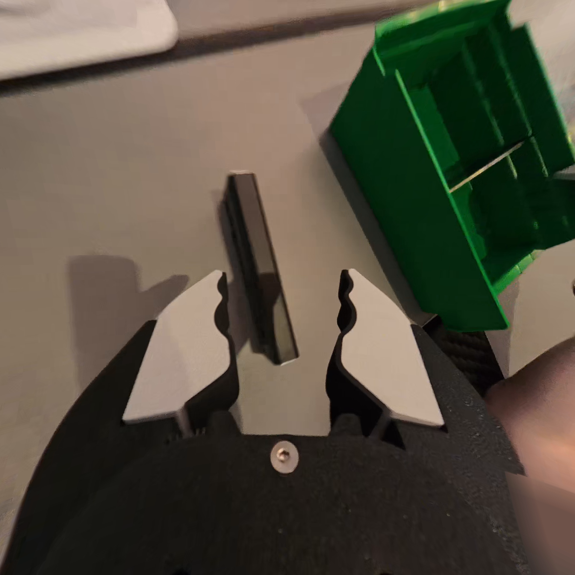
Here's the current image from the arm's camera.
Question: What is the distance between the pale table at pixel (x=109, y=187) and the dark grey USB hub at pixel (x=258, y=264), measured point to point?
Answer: Estimated: 14.9cm.

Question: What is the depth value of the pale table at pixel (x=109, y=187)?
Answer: Somewhere near 21.2cm.

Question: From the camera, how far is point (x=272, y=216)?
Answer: I'd estimate 26.1cm.

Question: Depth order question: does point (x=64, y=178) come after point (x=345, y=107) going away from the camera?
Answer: No.

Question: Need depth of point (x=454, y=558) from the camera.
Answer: Roughly 3.8cm.

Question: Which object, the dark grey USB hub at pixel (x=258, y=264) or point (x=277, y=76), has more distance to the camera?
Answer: Point (x=277, y=76) sits farther back.

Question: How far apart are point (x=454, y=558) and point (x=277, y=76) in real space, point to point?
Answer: Approximately 36.3cm.

